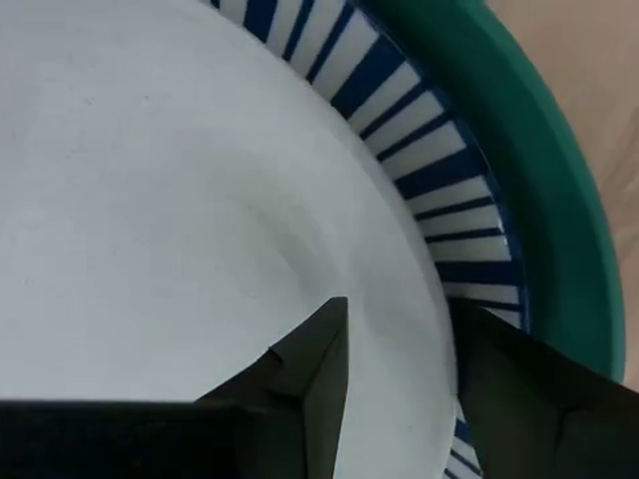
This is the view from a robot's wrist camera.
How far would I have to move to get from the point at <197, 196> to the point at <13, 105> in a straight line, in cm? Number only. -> 5.6
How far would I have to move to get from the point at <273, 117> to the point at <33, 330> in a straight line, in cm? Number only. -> 11.7
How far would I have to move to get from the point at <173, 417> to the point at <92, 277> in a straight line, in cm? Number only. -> 12.1
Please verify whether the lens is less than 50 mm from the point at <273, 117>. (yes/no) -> no
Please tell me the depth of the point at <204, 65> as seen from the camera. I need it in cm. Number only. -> 10.0
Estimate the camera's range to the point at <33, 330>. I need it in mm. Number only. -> 151
